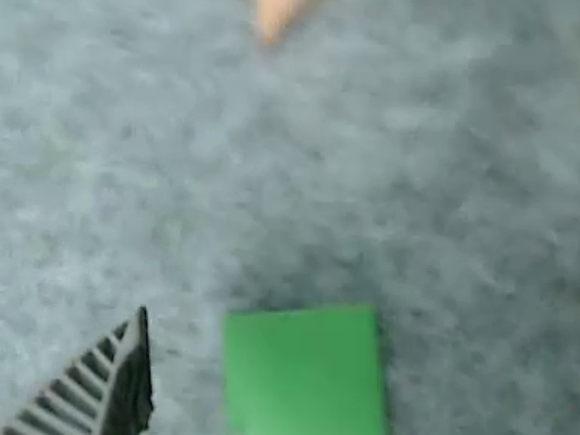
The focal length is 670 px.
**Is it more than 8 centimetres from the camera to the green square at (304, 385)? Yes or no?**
Yes.

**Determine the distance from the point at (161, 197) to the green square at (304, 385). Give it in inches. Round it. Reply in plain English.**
The estimated distance from the green square at (304, 385) to the point at (161, 197) is 2 inches.

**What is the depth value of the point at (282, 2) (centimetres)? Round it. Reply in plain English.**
From the lens, the point at (282, 2) is about 17 centimetres away.

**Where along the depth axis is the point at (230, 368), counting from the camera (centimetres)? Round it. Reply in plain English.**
The point at (230, 368) appears at a camera distance of 15 centimetres.

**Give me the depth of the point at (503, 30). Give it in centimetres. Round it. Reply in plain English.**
From the viewpoint of this photo, the point at (503, 30) is 17 centimetres away.

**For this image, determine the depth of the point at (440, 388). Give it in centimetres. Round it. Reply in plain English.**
From the lens, the point at (440, 388) is about 15 centimetres away.

